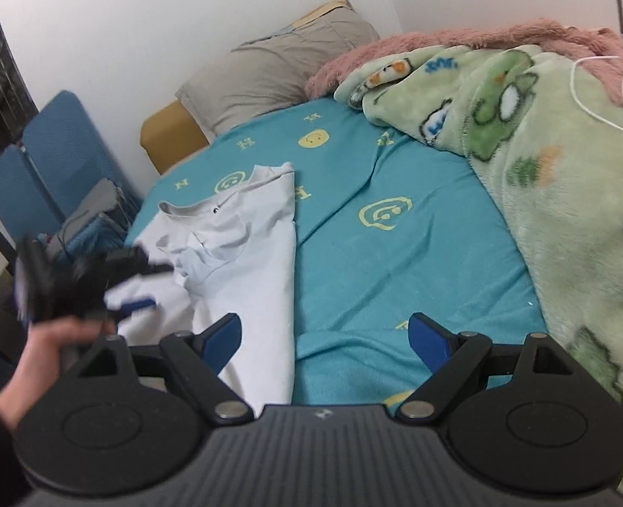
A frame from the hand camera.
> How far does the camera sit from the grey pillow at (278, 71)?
85.1 centimeters
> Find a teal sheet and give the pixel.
(389, 251)
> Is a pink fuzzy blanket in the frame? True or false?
True
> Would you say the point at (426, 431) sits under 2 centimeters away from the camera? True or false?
False
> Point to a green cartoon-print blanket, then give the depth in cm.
(569, 182), 18.0 centimeters
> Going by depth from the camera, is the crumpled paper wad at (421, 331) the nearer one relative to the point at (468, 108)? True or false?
There isn't a crumpled paper wad in this view.
